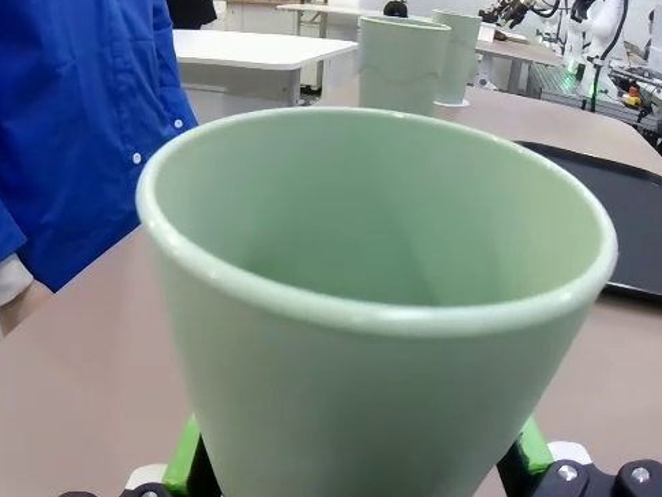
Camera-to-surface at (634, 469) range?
Estimated at 89 millimetres.
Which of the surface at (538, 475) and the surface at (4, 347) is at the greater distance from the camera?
I think the surface at (4, 347).
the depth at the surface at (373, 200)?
Close to 125 millimetres.
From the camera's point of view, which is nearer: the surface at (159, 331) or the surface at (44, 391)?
The surface at (44, 391) is in front.
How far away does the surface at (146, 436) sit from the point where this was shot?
About 216 millimetres.
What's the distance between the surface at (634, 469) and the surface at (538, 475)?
Around 23 millimetres, point to point.
